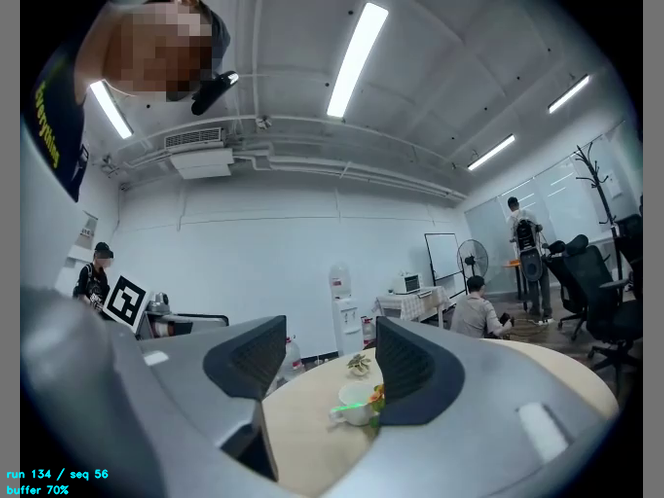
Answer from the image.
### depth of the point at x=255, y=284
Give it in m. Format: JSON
{"estimate_m": 1.81}

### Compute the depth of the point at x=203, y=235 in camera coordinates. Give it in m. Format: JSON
{"estimate_m": 1.76}

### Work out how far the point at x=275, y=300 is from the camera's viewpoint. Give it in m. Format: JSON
{"estimate_m": 1.83}

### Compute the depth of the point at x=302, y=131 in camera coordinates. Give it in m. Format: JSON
{"estimate_m": 2.14}

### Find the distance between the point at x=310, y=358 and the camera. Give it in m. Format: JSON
{"estimate_m": 1.74}

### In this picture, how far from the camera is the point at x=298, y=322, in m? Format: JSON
{"estimate_m": 1.84}

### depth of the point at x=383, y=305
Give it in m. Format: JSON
{"estimate_m": 2.07}

